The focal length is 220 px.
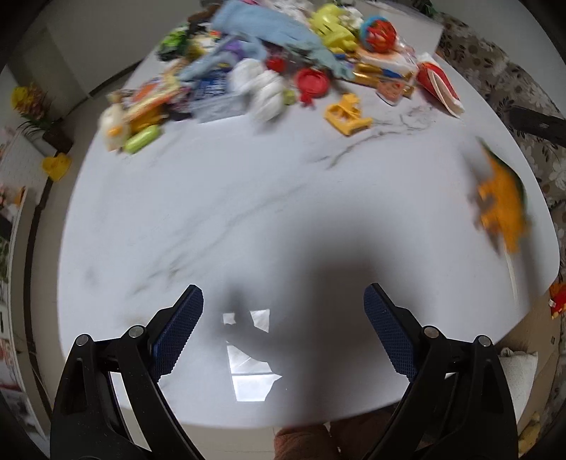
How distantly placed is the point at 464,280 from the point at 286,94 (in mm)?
259

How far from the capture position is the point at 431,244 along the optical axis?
154 mm

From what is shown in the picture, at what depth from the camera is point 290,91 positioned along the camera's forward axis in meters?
0.214

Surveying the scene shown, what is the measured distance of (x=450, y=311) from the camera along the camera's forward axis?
0.133 metres

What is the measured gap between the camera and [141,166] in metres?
0.204

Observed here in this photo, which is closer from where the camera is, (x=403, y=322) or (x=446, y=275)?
(x=403, y=322)

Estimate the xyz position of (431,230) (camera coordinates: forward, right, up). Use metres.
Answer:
(0.158, 0.126, 0.000)

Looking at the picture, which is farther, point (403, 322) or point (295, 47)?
point (295, 47)

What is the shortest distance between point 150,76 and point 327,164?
0.418 meters

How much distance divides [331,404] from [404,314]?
99 millimetres

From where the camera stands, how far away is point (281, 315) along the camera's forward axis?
145 mm

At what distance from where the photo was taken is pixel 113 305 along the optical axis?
15.2 centimetres

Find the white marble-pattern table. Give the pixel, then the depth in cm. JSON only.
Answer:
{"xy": [247, 219], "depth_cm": 17.2}

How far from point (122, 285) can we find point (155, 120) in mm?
202

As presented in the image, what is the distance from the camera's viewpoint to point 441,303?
137 mm

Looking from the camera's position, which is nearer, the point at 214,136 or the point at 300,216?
the point at 300,216

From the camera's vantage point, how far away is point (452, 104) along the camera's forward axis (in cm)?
21.0

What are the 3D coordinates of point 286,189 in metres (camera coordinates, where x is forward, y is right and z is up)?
(0.179, 0.001, 0.034)
